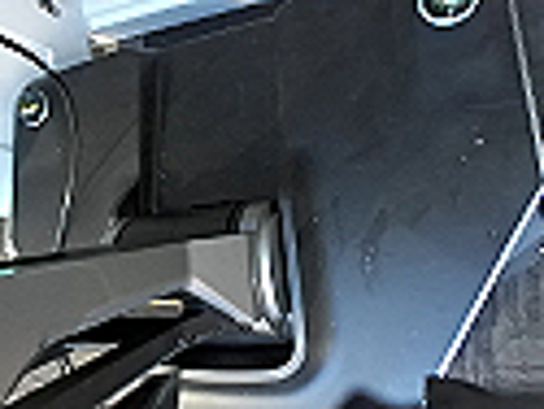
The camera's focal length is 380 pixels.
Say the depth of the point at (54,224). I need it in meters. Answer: 0.51 metres
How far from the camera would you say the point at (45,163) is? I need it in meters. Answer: 0.53 metres
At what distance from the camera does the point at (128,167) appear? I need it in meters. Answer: 0.49 metres
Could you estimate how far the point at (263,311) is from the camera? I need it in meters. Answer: 0.33 metres
